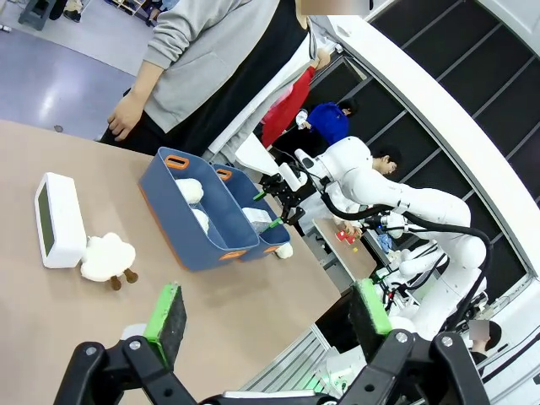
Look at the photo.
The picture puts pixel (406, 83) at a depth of 381cm.
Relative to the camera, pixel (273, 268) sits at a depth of 88cm.
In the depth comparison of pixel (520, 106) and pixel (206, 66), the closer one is pixel (206, 66).
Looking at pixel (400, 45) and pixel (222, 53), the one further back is pixel (400, 45).
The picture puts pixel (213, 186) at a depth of 79cm.
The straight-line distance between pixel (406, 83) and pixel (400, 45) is 61cm.
